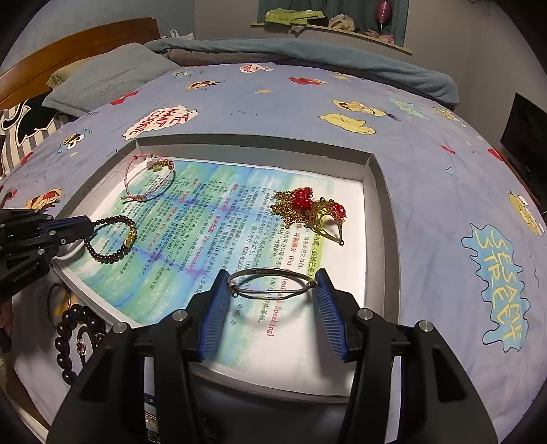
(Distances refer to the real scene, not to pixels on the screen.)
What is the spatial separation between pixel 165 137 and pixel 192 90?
42.1cm

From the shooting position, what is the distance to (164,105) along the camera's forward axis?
1.390 ft

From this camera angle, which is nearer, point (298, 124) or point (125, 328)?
point (125, 328)

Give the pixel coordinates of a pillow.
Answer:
[109,77]

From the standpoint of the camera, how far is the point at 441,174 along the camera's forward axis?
22.8 centimetres

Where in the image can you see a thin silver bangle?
(270, 285)

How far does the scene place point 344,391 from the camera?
0.078 metres

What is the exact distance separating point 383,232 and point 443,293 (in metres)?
0.077

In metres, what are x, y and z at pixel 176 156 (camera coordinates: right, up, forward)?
(-0.116, 0.084, 0.233)

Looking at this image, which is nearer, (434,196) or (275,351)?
(275,351)

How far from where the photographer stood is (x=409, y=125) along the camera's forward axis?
35.0cm

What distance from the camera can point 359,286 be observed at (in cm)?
12.4

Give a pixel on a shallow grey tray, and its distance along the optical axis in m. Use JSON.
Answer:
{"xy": [384, 193], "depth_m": 0.140}

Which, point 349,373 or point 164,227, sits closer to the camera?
point 349,373

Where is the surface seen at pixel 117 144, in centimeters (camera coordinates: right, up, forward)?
(-28.4, 14.9, 29.5)

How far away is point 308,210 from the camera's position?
0.555 feet

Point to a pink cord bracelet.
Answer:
(147,181)

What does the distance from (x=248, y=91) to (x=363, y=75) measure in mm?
694

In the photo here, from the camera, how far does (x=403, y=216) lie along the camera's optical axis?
167 millimetres

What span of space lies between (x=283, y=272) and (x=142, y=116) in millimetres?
488

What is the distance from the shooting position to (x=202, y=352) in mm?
63

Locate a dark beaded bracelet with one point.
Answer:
(114, 257)
